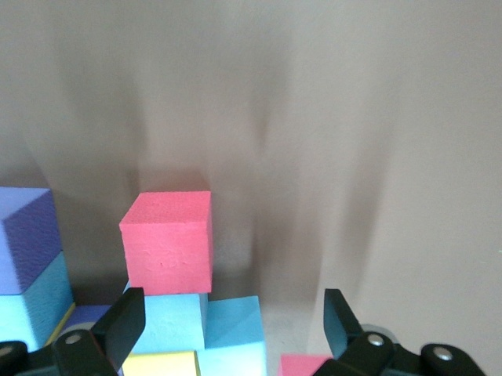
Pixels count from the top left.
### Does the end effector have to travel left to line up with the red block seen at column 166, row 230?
Yes

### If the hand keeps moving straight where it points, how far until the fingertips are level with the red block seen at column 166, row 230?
5.0 cm along the approach axis.

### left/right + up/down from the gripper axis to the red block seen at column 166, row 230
It's 5.0 cm left and 3.1 cm up.

